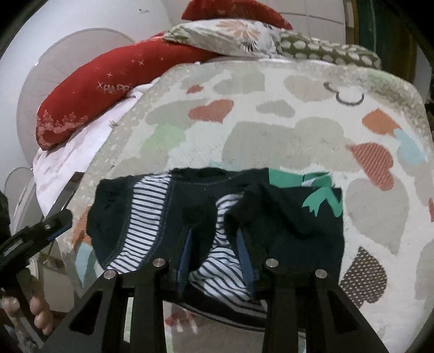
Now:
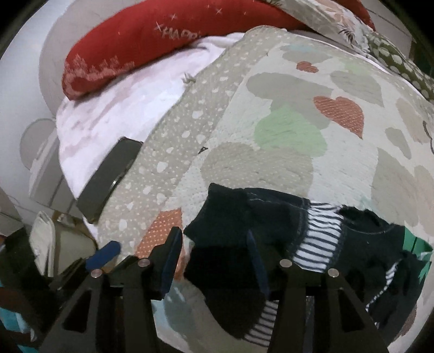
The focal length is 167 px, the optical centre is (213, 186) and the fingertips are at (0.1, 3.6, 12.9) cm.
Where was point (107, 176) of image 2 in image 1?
[64, 197]
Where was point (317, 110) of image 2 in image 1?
[188, 118]
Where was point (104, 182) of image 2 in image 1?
[62, 201]
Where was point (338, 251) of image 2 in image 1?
[168, 198]
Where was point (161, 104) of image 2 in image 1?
[98, 145]
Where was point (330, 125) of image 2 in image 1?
[194, 124]
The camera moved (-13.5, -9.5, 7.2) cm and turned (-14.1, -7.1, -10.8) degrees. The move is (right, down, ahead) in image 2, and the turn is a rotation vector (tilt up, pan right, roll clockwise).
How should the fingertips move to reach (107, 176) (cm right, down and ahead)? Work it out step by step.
In image 1: (64, 197)
Lens distortion: too large to triangulate
Depth by eye ≈ 24.0 cm
Right of the camera ≈ -18.0 cm
Down from the camera ≈ -1.7 cm
Offset = (right, down, depth) - fingertips = (-18.0, -1.7, 24.0) - (0.1, 3.6, 12.9) = (-18.1, -5.3, 11.1) cm
Between the fingers? no
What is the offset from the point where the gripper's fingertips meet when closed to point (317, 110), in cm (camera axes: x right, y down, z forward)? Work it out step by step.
In image 1: (188, 118)
Lens distortion: too large to triangulate
Depth by eye ≈ 19.1 cm
Right of the camera ≈ 15.1 cm
Down from the camera ≈ -11.2 cm
Offset = (right, down, depth) - fingertips = (15.1, -11.2, 19.1) - (0.1, 3.6, 12.9) = (15.0, -14.8, 6.2) cm
Between the fingers? no
